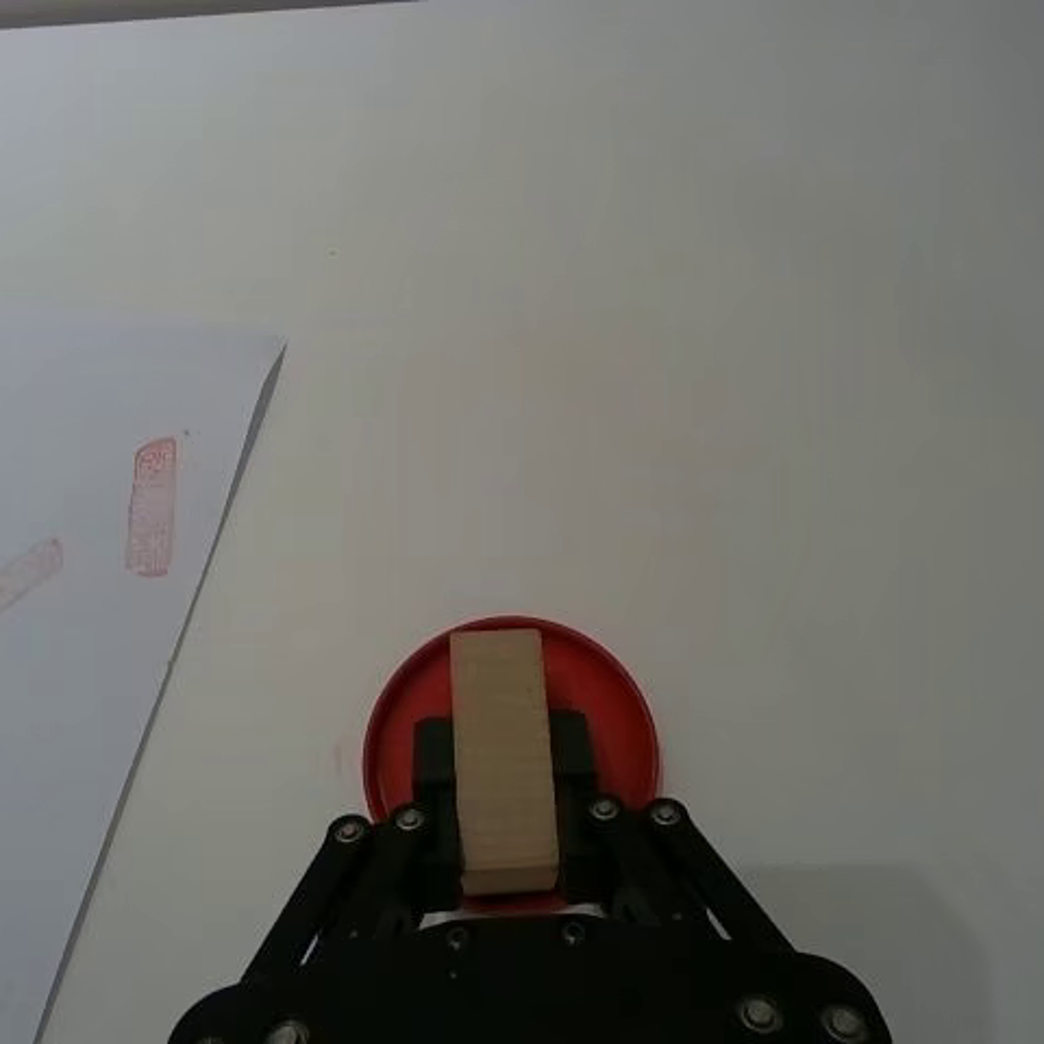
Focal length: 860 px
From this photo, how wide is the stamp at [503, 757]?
1.7 cm

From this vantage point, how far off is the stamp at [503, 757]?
15.6 cm

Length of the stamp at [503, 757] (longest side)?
4.7 cm

